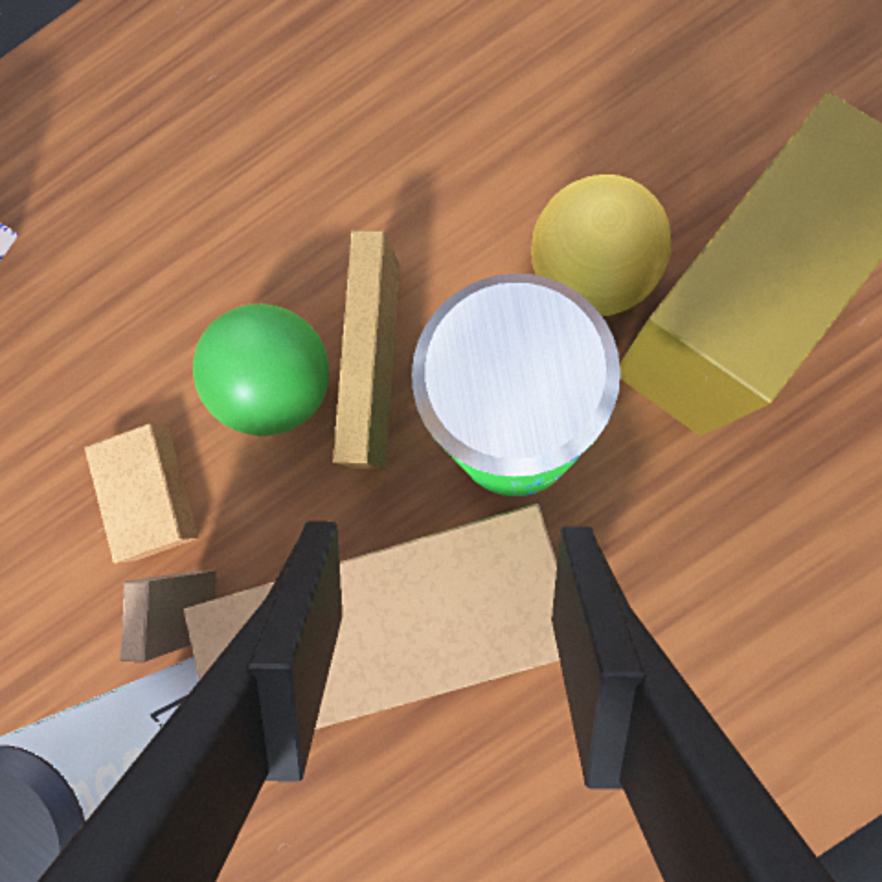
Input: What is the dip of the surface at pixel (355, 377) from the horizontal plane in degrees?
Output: 0°
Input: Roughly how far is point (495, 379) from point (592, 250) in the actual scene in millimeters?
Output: 110 mm
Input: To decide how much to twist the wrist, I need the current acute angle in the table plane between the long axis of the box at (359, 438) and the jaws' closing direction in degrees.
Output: 88°
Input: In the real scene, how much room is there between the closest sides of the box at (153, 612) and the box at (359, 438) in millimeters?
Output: 80 mm
